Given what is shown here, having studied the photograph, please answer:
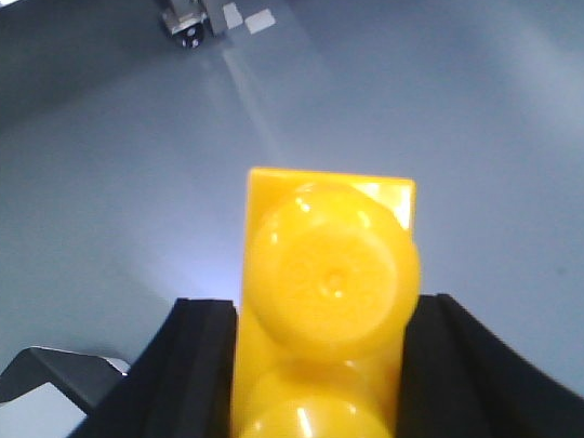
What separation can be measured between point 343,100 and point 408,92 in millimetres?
151

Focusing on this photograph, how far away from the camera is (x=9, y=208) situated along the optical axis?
44.94 inches

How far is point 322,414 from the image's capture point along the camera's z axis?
6.8 cm

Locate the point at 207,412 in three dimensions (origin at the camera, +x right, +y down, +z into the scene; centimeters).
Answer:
(-1.1, 2.4, 7.0)

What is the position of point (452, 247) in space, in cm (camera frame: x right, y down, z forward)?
(33.6, 5.9, 112.2)

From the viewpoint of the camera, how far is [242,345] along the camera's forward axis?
0.081 meters

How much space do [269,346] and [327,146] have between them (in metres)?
1.139

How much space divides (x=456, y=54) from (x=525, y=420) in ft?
4.222

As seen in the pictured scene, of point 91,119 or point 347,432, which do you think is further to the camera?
point 91,119

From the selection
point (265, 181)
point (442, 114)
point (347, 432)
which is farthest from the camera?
point (442, 114)

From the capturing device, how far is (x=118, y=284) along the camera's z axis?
1.128 meters

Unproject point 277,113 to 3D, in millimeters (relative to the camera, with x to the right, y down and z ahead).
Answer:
(-34, -244, 1224)

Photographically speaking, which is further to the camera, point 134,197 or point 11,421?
point 134,197

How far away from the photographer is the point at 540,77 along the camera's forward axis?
1222mm

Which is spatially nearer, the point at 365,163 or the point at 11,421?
the point at 11,421

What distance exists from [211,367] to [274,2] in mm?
1357

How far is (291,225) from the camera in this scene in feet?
0.269

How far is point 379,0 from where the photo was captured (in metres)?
1.294

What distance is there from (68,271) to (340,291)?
3.826ft

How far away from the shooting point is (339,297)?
0.082m

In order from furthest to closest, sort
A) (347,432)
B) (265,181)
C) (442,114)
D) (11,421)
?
(442,114), (11,421), (265,181), (347,432)

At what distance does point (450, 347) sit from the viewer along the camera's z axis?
8.3 cm

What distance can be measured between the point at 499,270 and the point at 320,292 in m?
1.109
